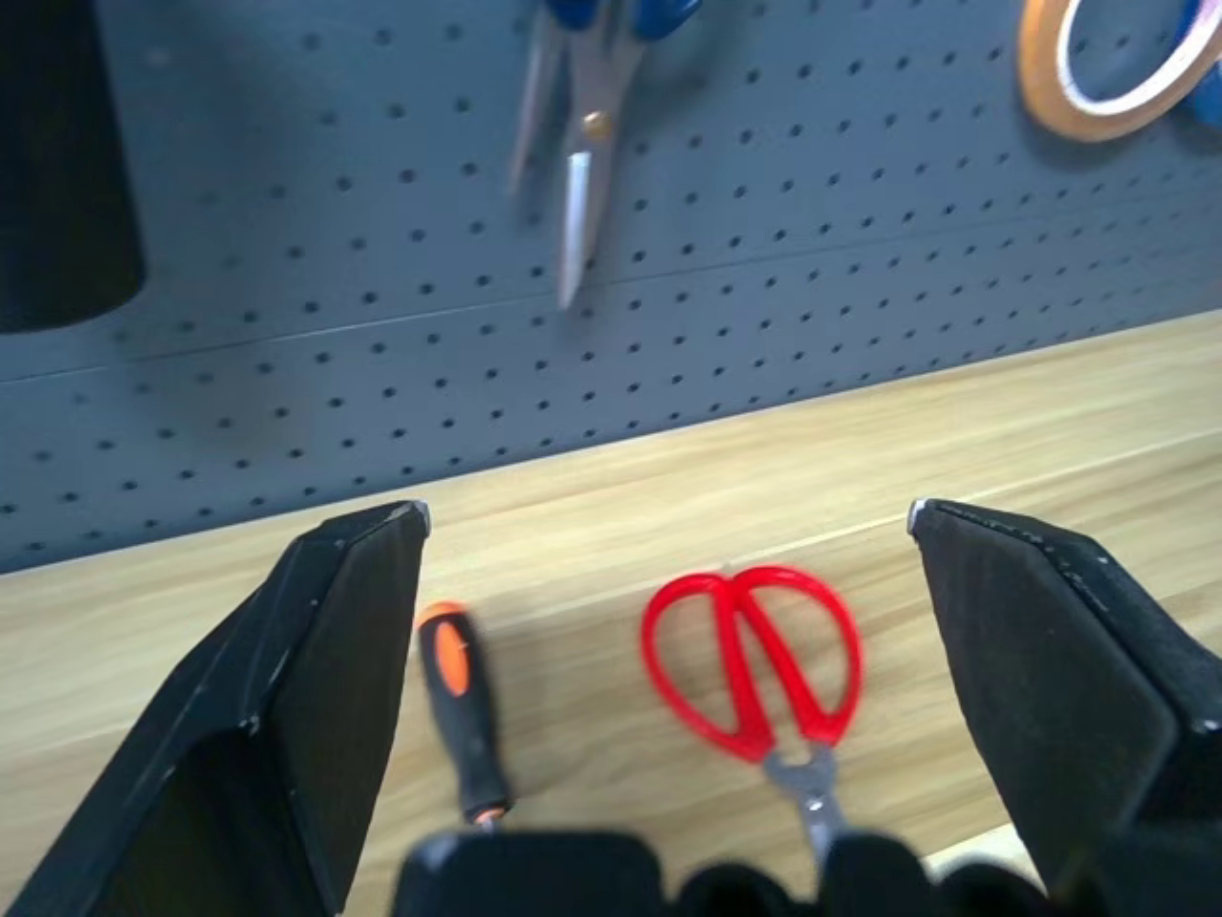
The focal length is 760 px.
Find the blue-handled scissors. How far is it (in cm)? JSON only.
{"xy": [604, 37], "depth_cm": 24.0}
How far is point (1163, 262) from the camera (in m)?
0.460
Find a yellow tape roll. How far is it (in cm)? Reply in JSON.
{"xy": [1054, 96], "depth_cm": 34.1}
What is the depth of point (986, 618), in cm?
8.8
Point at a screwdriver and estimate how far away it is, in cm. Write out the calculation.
Pixel: (455, 667)
Edges: (435, 722), (495, 710)
Size in the image = √((495 − 435)² + (722 − 710)²) = 61 px
Actual size ≈ 2.2 cm
Depth = focal length × actual size / size in the image = 760 × 2.2 / 61 = 27.4 cm
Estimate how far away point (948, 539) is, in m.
0.099
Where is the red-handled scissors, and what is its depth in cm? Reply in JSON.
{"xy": [808, 782], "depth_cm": 26.9}
